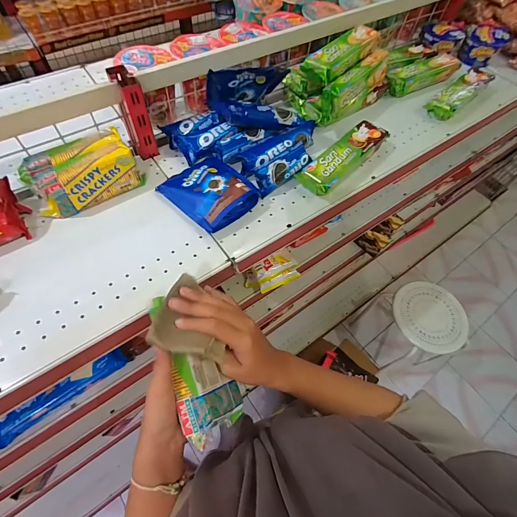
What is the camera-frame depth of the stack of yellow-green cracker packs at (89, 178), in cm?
49.8
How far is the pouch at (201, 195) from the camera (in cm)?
51.9
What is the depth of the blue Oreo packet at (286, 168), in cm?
54.4
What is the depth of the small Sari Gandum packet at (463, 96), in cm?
69.8
